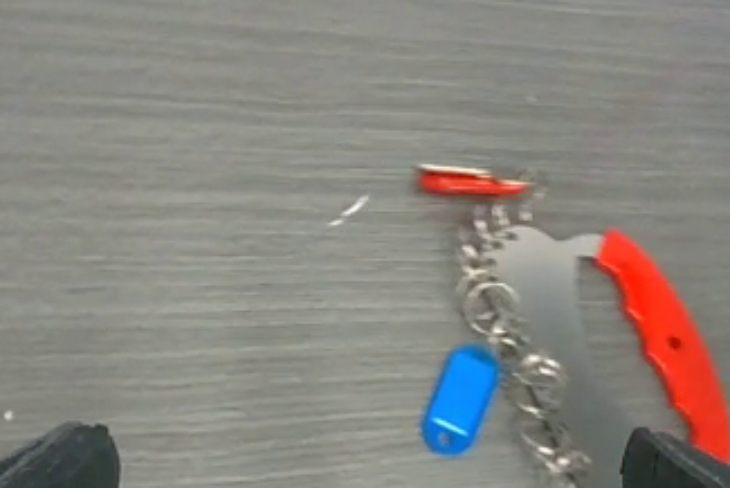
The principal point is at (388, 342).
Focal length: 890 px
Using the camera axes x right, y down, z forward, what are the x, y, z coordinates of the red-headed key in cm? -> (3.4, -7.1, 39.1)
